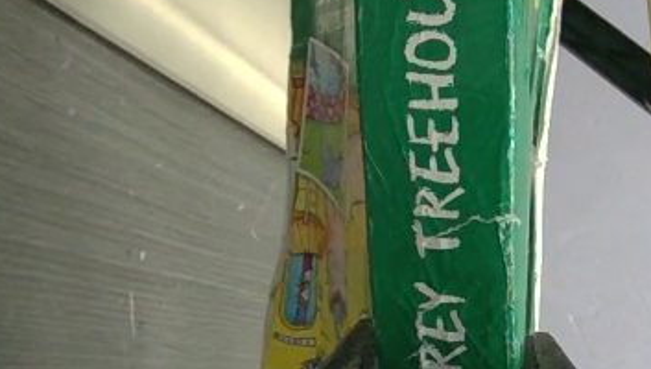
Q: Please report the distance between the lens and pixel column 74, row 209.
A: around 12.0 inches
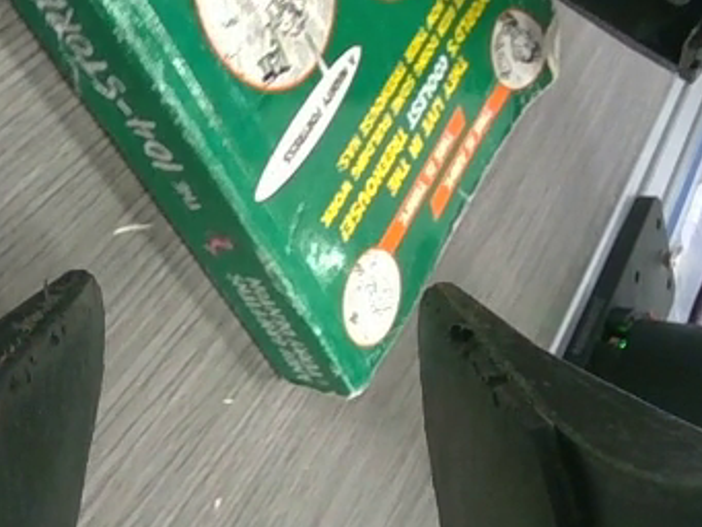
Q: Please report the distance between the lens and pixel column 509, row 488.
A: around 3.7 inches
